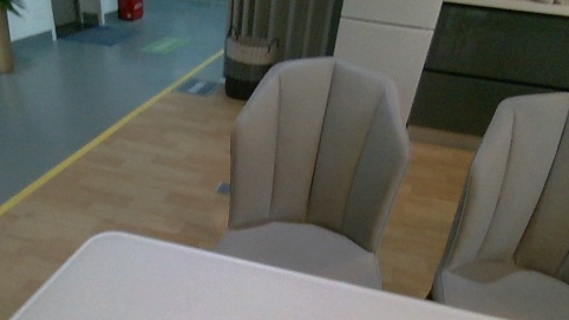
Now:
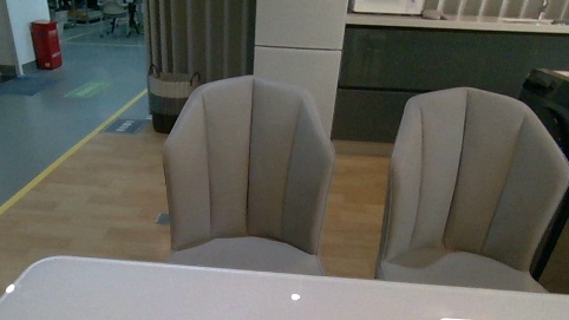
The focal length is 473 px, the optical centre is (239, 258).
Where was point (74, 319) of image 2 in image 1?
[121, 302]
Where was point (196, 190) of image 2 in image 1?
[261, 171]
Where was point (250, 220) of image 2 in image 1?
[311, 208]
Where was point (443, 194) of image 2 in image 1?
[523, 207]
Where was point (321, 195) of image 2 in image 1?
[390, 193]
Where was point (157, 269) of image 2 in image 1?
[212, 259]
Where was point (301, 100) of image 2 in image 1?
[383, 90]
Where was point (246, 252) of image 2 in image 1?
[302, 240]
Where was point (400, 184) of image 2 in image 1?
[477, 192]
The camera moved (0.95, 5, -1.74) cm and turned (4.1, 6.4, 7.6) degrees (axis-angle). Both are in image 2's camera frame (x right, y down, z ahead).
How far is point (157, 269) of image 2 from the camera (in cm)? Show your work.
Match in image 1: (212, 259)
Lens distortion: small
Corrected for the turn = (212, 259) rotated by (-4.1, -6.4, -7.6) degrees = (161, 300)
Shift in y = 300 - 269 = 31 px
Pixels from centre = 300 - 258 = 42 px
Depth = (focal length · move down - pixels from centre · move ahead) / shift = (473 · 5 - 42 · (-1.74)) / 31 = (2365 - (-73.08)) / 31 = 2438.08 / 31 = 78.6 cm
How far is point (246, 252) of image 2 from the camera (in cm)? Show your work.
Match in image 1: (302, 240)
Lens distortion: small
Corrected for the turn = (302, 240) rotated by (-4.1, -6.4, -7.6) degrees = (248, 269)
Shift in y = 269 - 252 = 17 px
Pixels from centre = 269 - 258 = 11 px
Depth = (focal length · move down - pixels from centre · move ahead) / shift = (473 · 5 - 11 · (-1.74)) / 17 = (2365 - (-19.14)) / 17 = 2384.14 / 17 = 140.2 cm
